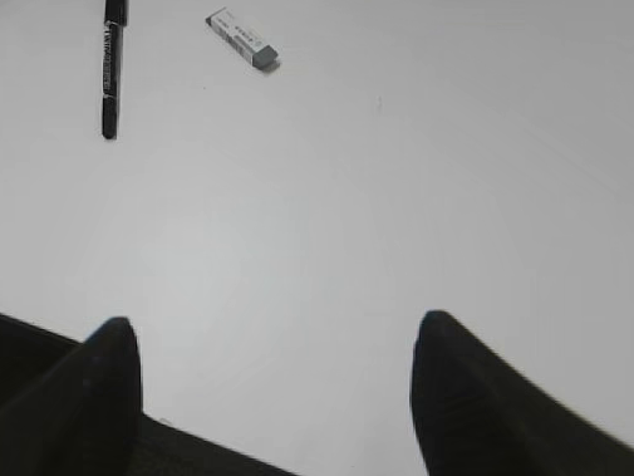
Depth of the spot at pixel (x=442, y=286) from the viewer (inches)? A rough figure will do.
~14 inches
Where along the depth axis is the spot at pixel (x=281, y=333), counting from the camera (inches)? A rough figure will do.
~13 inches
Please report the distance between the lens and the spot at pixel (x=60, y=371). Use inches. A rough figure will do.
~4 inches
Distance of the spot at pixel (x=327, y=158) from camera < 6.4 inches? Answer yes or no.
no
